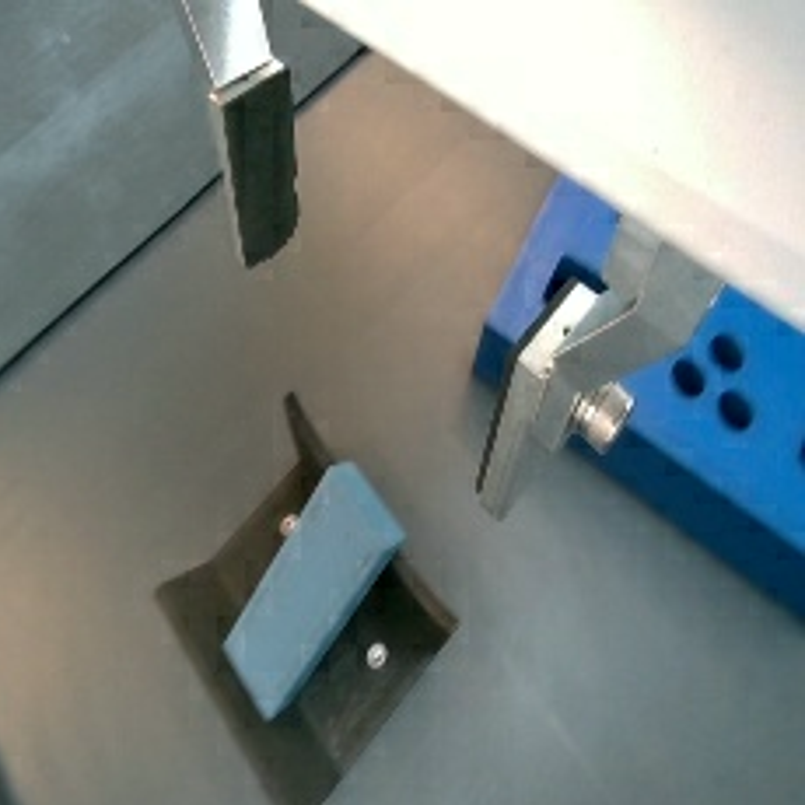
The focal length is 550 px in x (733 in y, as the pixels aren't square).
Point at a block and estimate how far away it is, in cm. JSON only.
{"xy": [344, 533], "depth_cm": 25.3}
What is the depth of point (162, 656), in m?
0.320
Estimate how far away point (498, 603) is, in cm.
32.0
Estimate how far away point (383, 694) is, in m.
0.302
